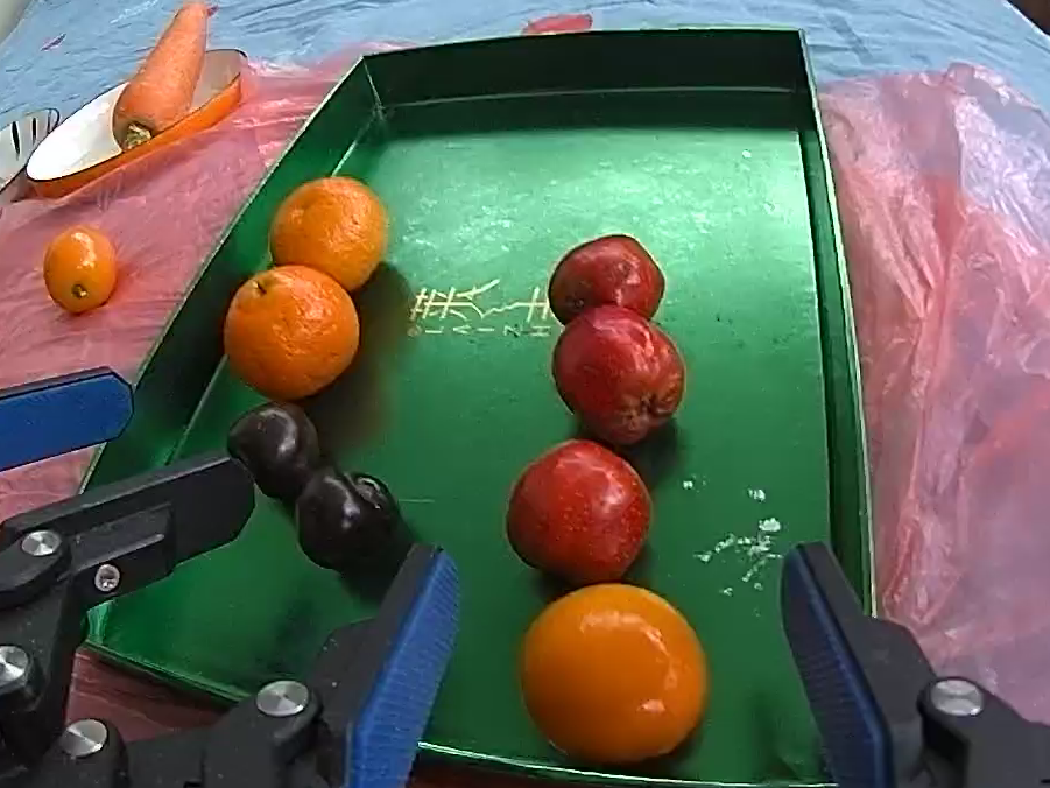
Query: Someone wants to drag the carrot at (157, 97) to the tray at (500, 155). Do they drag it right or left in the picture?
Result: Right.
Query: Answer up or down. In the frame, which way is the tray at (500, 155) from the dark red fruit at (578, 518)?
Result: Up.
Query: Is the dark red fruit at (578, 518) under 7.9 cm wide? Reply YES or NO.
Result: YES.
